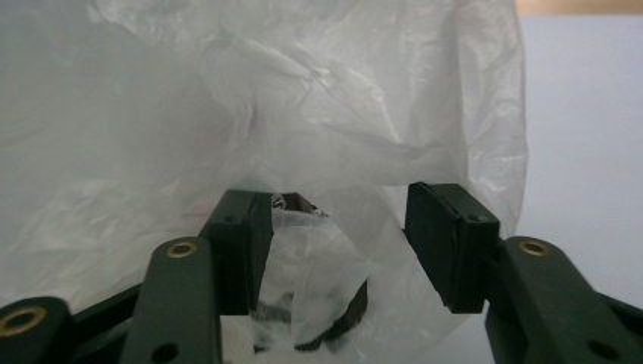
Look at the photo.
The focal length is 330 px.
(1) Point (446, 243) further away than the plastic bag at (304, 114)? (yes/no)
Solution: No.
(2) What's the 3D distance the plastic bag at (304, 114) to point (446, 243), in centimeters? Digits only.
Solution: 6.9
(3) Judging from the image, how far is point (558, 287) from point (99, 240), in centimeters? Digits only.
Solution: 19.6
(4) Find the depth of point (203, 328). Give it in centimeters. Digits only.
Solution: 5.0
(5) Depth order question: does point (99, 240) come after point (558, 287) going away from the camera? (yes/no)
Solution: Yes.
